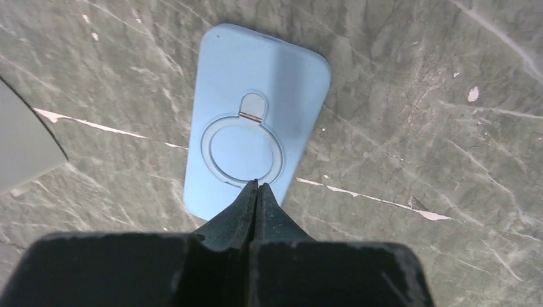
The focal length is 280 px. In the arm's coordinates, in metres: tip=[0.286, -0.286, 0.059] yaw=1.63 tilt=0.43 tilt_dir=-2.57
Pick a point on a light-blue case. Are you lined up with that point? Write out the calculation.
Light-blue case: at (262, 78)
Spot straight below the gripper: (274, 156)
Error right in the picture: about -0.007 m
Error up in the picture: about 0.050 m
Picture right, in the arm's axes = (cos(yaw), sin(yaw)) = (cos(1.63), sin(1.63)) = (-0.059, 0.998)
Picture up, in the arm's axes = (-sin(yaw), cos(yaw)) = (-0.998, -0.059)
Move = error right * picture right + error up * picture up = -0.007 * (-0.059, 0.998) + 0.050 * (-0.998, -0.059) = (-0.049, -0.010) m
Target = tip + move = (0.286, -0.286) + (-0.049, -0.010) = (0.237, -0.296) m
Length of the move = sqrt((-0.049)^2 + (-0.010)^2) = 0.050 m
Lined up (within 0.02 m)? 0.050 >= 0.02, so no
